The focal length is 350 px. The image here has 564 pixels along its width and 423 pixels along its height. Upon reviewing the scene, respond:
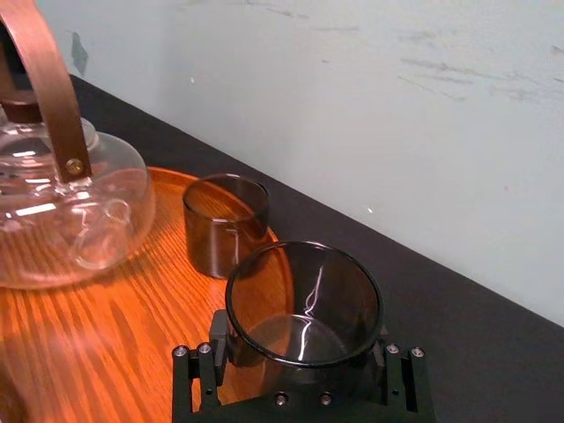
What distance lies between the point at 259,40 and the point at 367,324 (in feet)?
1.112

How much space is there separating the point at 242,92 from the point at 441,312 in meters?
0.333

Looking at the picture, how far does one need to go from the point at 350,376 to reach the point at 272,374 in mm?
34

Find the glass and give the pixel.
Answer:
(304, 304)

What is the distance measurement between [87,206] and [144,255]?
0.250 feet

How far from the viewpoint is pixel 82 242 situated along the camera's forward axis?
0.749ft

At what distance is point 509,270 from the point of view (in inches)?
11.99

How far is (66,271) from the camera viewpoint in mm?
234

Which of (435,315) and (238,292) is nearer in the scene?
(238,292)

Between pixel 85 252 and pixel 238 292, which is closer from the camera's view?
pixel 238 292

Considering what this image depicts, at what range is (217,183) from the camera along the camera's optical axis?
292 millimetres

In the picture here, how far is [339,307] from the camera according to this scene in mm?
188

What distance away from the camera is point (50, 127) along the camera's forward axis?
19.5cm

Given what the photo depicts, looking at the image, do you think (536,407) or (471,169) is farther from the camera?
(471,169)

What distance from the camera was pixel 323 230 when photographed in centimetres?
35.9

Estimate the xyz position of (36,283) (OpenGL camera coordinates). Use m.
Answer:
(-0.168, -0.045, -0.233)

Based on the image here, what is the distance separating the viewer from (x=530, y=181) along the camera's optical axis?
0.270 m

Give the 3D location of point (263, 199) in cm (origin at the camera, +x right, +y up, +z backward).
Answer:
(-1.6, 1.4, -27.9)
